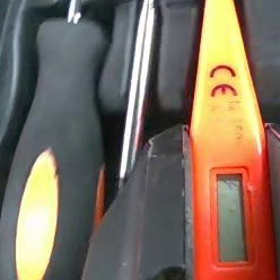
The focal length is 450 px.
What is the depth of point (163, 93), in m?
0.11
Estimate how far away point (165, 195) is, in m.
0.07
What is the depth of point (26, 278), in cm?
9.5
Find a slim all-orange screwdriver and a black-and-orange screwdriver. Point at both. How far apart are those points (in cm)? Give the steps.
Slim all-orange screwdriver: pixel (226, 184), depth ≈ 8.6 cm
Black-and-orange screwdriver: pixel (50, 208), depth ≈ 9.8 cm
Difference in the image plane ≈ 3.8 cm
Depth difference = 9.8 − 8.6 = 1.2 cm
Distance = √(difference in the image plane² + depth difference²) = √(3.8² + 1.2²) = 4.0 cm
